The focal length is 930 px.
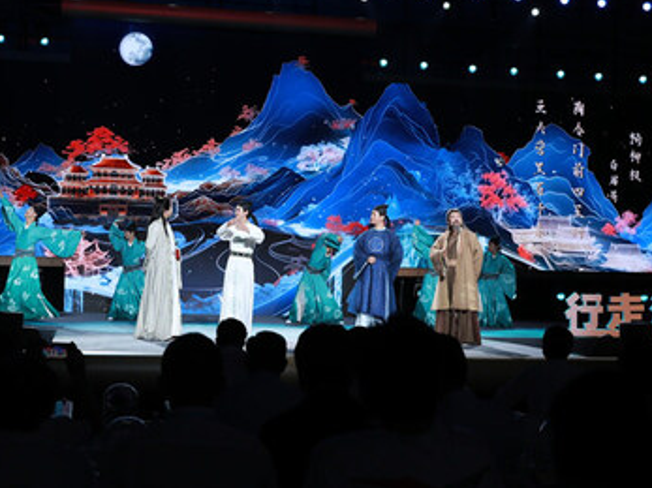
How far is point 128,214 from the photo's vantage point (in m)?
11.8

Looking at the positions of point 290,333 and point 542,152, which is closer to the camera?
point 290,333

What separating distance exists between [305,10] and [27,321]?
17.9ft

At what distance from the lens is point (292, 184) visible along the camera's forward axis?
1254 centimetres

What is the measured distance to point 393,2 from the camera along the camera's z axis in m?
12.6

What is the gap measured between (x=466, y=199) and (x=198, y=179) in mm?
3705

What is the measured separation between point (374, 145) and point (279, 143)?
51.8 inches

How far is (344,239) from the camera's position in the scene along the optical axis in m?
12.6

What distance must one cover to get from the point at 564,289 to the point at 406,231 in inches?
102

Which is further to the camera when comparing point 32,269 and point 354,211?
point 354,211

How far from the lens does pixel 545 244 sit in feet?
43.3

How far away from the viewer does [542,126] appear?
1329cm

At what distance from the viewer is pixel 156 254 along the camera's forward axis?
9036 mm

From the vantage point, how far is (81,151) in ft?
38.5

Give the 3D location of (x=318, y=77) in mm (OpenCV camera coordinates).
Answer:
(-103, -2216, 12448)

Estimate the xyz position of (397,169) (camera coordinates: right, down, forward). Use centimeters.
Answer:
(97, -101, 1282)

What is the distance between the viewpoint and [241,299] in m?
8.96

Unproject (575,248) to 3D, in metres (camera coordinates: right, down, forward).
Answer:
(3.48, 0.07, 13.33)

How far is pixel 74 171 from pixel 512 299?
20.6ft

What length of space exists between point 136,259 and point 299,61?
347cm

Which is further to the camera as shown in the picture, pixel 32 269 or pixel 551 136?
pixel 551 136
